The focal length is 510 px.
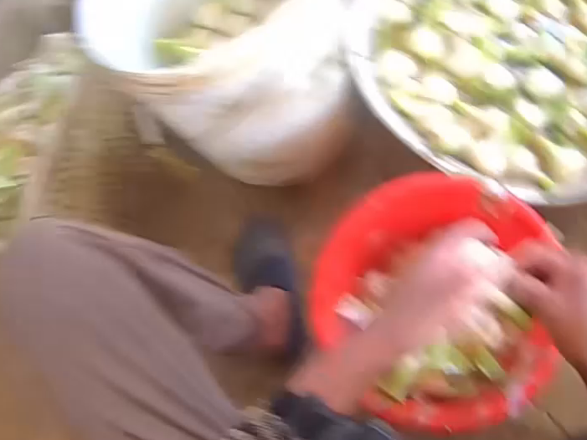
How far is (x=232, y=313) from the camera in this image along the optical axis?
60.5cm

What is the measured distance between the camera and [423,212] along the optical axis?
22.96 inches

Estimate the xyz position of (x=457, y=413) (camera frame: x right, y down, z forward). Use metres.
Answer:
(0.170, 0.204, 0.493)

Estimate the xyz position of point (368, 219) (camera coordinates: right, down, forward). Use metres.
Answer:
(0.087, -0.001, 0.597)

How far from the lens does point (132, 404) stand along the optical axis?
0.40m

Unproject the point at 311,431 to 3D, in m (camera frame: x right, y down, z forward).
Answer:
(0.011, 0.153, 0.351)

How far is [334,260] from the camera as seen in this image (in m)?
0.60

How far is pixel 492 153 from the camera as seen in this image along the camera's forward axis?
64.2 cm

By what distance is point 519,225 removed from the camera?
1.785ft

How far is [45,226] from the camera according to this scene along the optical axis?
1.325ft

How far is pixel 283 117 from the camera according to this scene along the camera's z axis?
0.66 meters

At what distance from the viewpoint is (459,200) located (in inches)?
22.56
